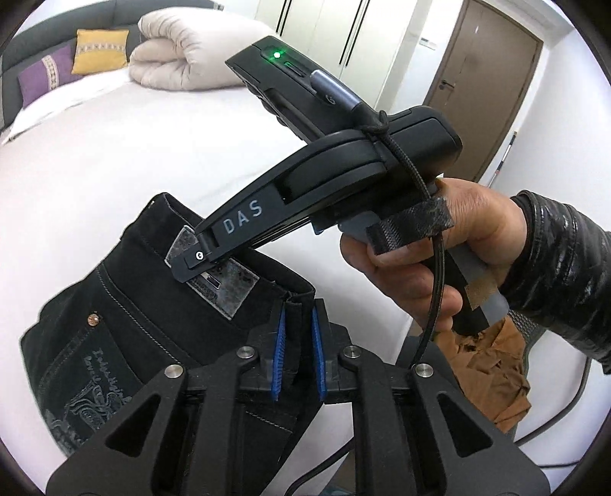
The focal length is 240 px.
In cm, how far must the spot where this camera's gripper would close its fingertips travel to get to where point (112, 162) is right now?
56.1

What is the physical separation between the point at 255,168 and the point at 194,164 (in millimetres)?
133

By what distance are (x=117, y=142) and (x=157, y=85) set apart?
549 mm

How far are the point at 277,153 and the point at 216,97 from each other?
50.8 centimetres

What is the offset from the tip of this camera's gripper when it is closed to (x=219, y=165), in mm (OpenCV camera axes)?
(-172, -218, 326)

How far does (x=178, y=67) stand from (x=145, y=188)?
0.75 meters

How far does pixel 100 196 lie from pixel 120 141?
0.25 m

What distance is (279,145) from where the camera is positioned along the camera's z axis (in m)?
0.58

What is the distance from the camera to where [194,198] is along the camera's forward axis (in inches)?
14.80

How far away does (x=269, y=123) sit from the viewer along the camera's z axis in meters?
0.66

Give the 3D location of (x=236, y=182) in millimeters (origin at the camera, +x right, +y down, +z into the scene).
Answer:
(-124, -134, 432)

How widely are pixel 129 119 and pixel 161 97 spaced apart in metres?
0.25

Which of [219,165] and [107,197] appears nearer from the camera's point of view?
[107,197]

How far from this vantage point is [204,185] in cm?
40.5

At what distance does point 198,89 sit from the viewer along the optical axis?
0.76 meters

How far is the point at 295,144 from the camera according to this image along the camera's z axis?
0.60 meters

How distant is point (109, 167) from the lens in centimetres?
37.8

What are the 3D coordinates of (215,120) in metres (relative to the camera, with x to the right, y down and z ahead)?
(-0.259, -0.398, 0.604)

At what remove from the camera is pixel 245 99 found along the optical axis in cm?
78.5

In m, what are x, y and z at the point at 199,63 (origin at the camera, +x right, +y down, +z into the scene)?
(-0.384, -0.712, 0.619)

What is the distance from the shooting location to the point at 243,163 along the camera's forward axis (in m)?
0.48
